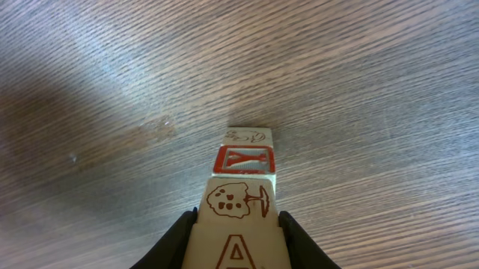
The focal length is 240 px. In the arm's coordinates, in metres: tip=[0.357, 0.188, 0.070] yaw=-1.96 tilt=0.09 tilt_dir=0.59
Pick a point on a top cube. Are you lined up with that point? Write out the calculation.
Top cube: at (242, 135)
Where the gripper would land: (246, 140)
Gap right in the picture: about -0.002 m
Gap up in the picture: about 0.011 m
Picture right, in the arm's axes = (cos(yaw), sin(yaw)) = (cos(-1.96), sin(-1.96)) = (-0.379, -0.925)
Picture up, in the arm's axes = (-sin(yaw), cos(yaw)) = (0.925, -0.379)
Move = gap right * picture right + gap up * picture up = -0.002 * (-0.379, -0.925) + 0.011 * (0.925, -0.379) = (0.011, -0.002) m
Target = tip + move = (0.357, 0.188) + (0.011, -0.002) = (0.368, 0.186) m
Distance to move = sqrt(0.011^2 + (-0.002)^2) = 0.011 m
Lined up (within 0.02 m)? 0.011 < 0.02, so yes
